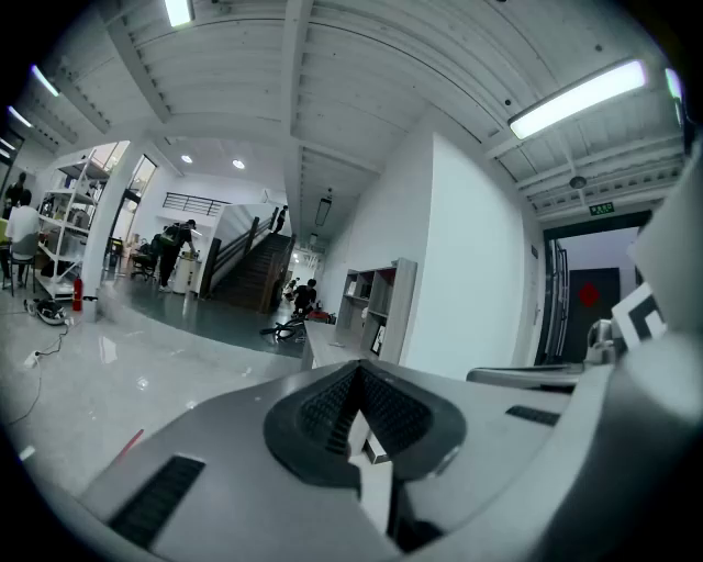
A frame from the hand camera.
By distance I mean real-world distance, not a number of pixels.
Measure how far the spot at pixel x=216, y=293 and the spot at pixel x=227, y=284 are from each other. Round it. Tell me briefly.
0.3 metres

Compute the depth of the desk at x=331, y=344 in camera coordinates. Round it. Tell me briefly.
Close to 1.0 metres.

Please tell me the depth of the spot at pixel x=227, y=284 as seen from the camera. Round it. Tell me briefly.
Roughly 3.4 metres from the viewpoint.

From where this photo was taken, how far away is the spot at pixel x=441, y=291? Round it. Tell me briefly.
Depth: 0.9 metres.

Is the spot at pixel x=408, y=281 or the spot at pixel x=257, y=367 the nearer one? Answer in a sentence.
The spot at pixel x=408, y=281 is closer to the camera.

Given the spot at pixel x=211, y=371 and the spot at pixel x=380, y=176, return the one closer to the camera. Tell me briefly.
Should be the spot at pixel x=211, y=371.

